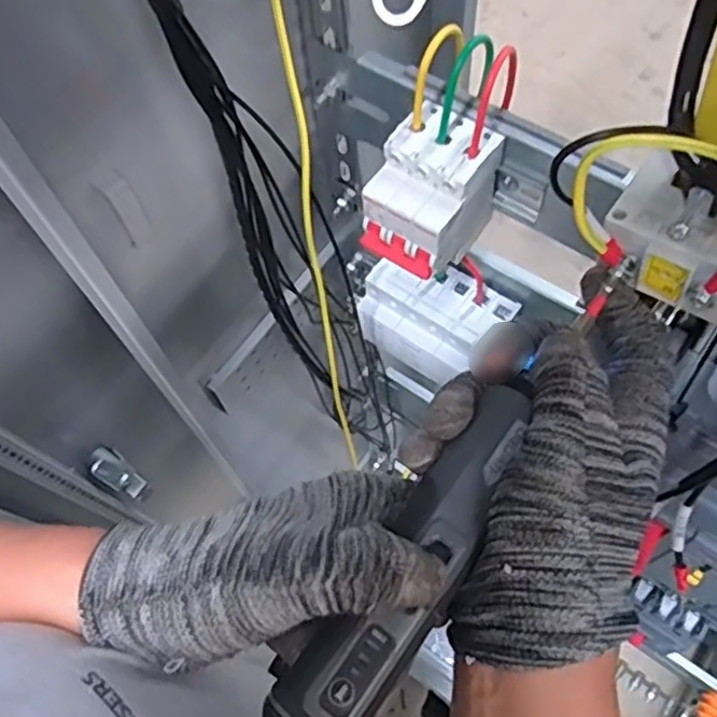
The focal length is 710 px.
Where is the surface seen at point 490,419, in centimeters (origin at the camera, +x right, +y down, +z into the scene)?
(4.9, 2.2, 26.1)

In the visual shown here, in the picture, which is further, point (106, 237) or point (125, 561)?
point (106, 237)

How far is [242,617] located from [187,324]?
1.097 feet

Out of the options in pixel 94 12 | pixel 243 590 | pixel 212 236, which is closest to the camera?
pixel 243 590

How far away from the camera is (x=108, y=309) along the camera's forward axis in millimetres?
409

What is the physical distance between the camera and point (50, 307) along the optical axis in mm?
484

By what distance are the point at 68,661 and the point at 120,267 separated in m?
0.257

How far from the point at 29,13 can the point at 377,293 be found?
0.304m

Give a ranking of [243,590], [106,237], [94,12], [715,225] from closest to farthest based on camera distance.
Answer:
1. [243,590]
2. [715,225]
3. [94,12]
4. [106,237]

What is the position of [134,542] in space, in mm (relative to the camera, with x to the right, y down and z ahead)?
(-81, 66, 253)

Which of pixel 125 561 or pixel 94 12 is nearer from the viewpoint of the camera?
pixel 125 561

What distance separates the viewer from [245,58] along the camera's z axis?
0.429m

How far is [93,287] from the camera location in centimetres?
39.2

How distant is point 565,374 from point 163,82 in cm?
26.8

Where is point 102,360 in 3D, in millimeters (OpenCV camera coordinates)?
(-215, 1, 594)

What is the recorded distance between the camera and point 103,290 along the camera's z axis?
39.7 centimetres

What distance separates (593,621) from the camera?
0.223 m

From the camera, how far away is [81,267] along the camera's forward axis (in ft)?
1.240

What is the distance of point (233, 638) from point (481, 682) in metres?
0.087

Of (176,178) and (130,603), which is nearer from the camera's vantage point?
(130,603)

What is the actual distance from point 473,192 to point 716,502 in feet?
0.684

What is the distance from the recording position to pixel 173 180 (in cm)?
42.1

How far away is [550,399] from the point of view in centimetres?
24.4
